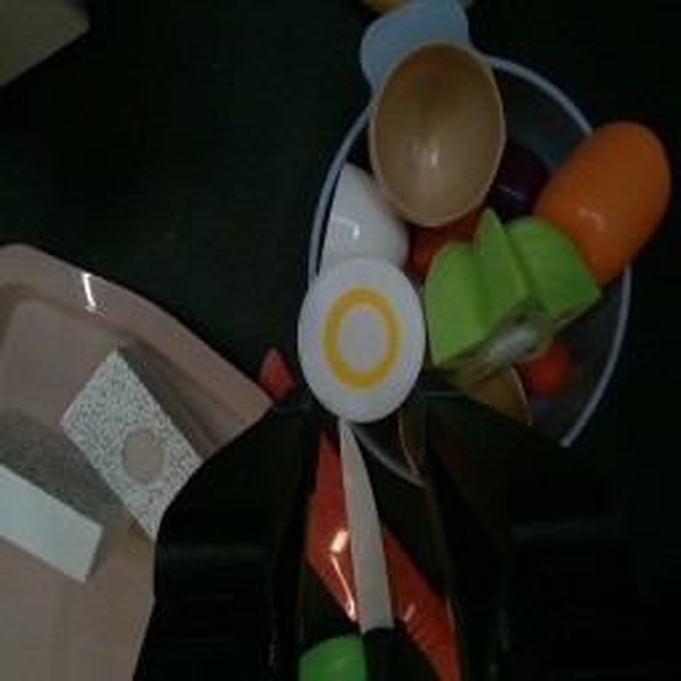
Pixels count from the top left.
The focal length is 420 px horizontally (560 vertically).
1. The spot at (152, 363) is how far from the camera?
about 8.4 inches
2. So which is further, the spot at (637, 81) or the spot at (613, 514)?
the spot at (637, 81)
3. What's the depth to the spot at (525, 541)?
about 2.8 inches
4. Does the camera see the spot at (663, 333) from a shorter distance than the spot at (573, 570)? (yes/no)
no
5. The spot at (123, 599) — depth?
about 8.9 inches
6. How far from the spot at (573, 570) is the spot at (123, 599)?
about 9.3 inches
